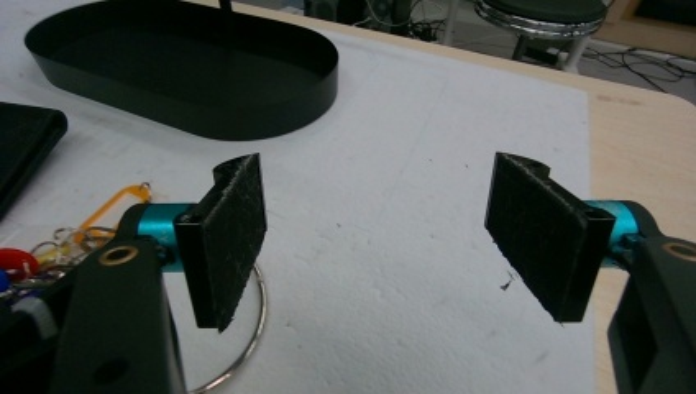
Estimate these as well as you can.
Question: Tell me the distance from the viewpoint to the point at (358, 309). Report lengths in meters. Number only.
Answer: 0.177

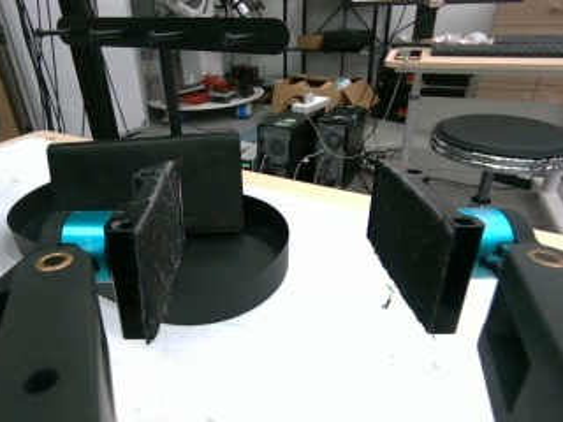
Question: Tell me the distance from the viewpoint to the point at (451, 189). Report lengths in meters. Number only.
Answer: 1.890

